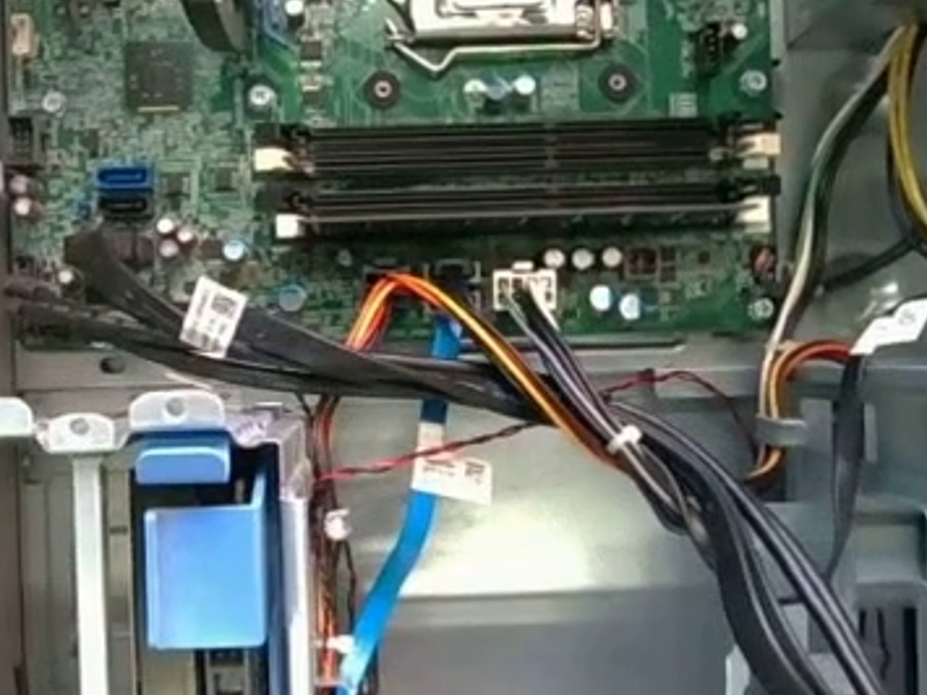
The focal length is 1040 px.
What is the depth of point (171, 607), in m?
0.190
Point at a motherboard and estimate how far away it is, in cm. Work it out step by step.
Position in the image: (366, 6)
Edge pixels: (6, 36), (771, 36)
Size in pixels = 771 - 6 = 765 px
Actual size: about 24.2 cm
Distance = focal length * actual size / size in pixels = 1040 * 24.2 / 765 = 32.9 cm
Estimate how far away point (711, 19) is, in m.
0.325
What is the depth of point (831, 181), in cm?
32.4
